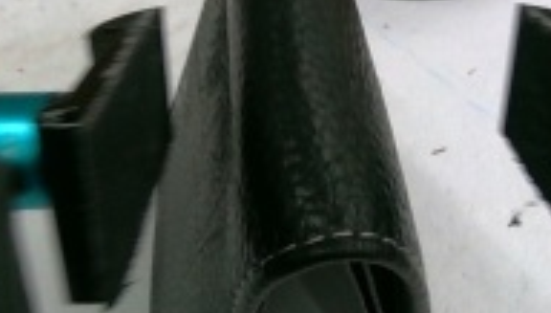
Range to the surface at (282, 99)?
[1] 4.2 inches
[2] 2.9 inches

1

What's the camera's distance to the surface at (113, 81)?
[1] 6.8 inches
[2] 13.3 inches
[3] 3.5 inches
[4] 26.2 inches

3

For the surface at (411, 150) and the black leather wallet near (291, 162), which is farther from the camera?
[1] the black leather wallet near (291, 162)
[2] the surface at (411, 150)

2

